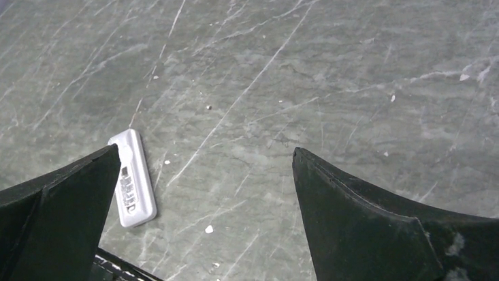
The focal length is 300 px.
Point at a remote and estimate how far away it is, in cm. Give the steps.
Position in the image: (133, 191)
Opposite edges: (122, 132), (140, 224)
Span in pixels = √((140 - 122)² + (224 - 132)²) = 94 px
Actual span ≈ 13.0 cm
Distance from the camera = focal length × actual span / span in pixels = 300 × 13.0 / 94 = 41.5 cm
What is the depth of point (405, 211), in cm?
7.1
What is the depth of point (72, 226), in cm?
10.2
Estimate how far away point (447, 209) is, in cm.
28.4
